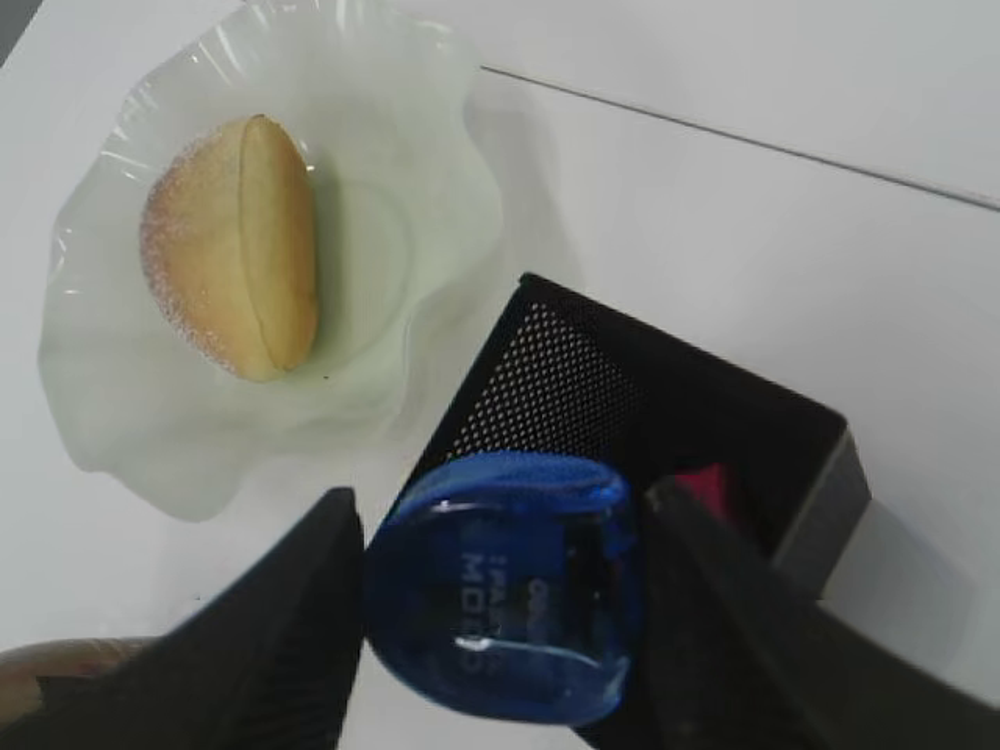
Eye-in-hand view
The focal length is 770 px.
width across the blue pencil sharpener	0.040 meters
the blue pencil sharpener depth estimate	0.107 meters
